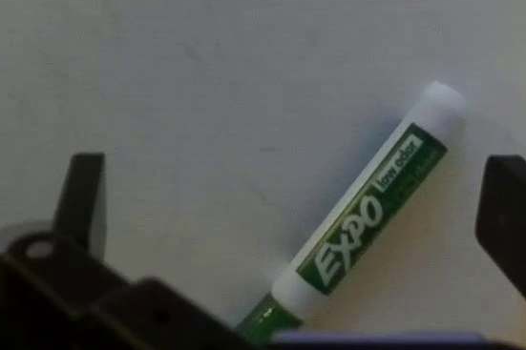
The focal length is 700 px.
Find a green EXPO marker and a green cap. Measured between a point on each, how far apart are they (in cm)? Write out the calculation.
Green EXPO marker: pixel (404, 161), depth: about 23.2 cm
Green cap: pixel (268, 319), depth: about 23.9 cm
Gap across the image: about 7.0 cm
Depth gap = 23.9 - 23.2 = 0.7 cm
Distance = sqrt(gap across the image^2 + depth gap^2) = sqrt(7.0^2 + 0.7^2) = 7.0 cm
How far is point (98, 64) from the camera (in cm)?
24.9
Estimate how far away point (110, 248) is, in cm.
25.2
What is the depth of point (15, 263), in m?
0.111
